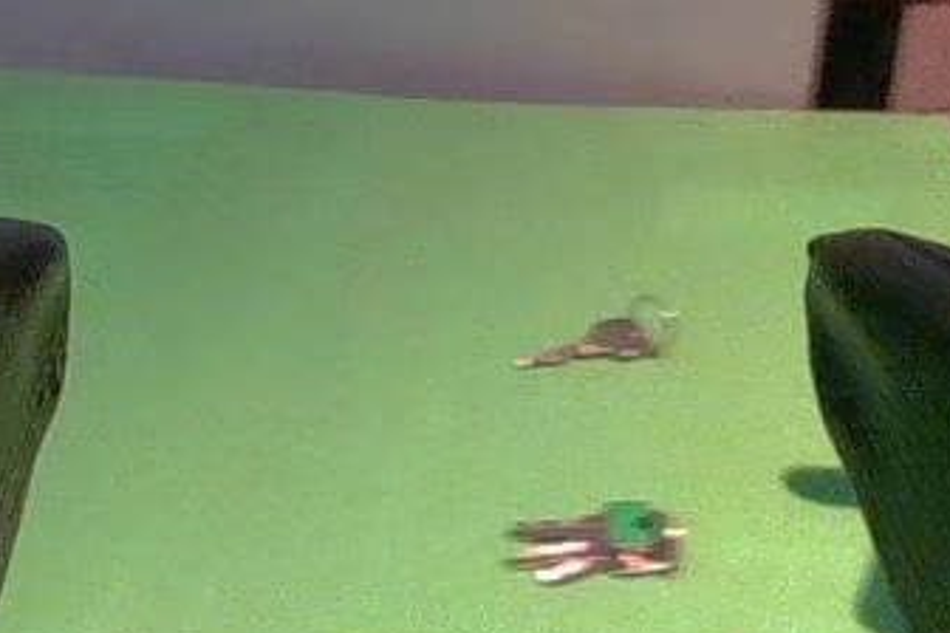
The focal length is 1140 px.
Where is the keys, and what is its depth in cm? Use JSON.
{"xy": [597, 538], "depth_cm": 37.4}
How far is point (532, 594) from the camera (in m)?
0.36
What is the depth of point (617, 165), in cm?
56.6
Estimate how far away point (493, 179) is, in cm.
56.3
